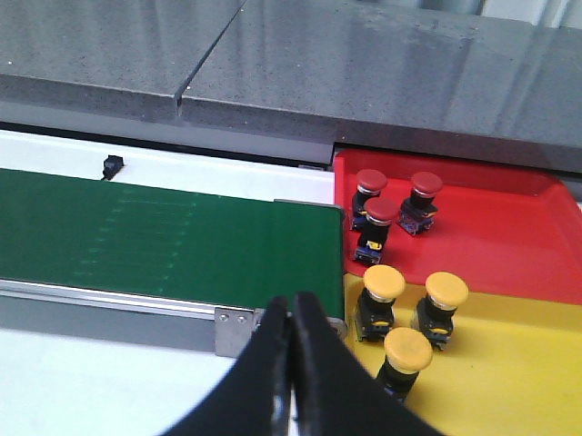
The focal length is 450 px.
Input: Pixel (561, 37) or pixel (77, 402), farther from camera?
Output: Pixel (561, 37).
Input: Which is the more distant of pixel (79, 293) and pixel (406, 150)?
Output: Pixel (406, 150).
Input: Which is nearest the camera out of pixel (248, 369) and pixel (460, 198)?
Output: Pixel (248, 369).
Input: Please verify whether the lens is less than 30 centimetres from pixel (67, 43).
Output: No.
